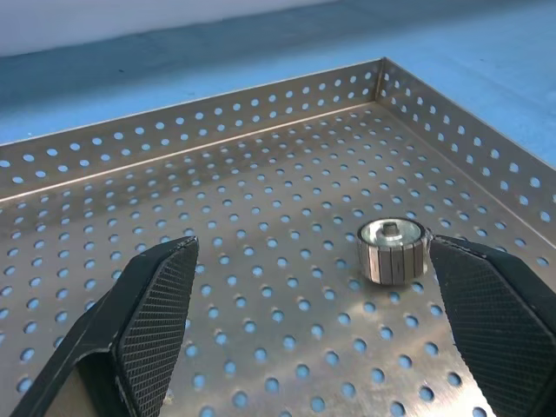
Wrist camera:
The surface at <289, 91> sits 29.2 centimeters from the camera.
The surface at <17, 201> is farther from the camera than the surface at <274, 377> by 9.4 centimeters.
The z-distance from the camera to the surface at <466, 49> is 39.7 centimeters.
Comparing the surface at <546, 149> with the surface at <122, 95>, the nearer to the camera is the surface at <546, 149>.
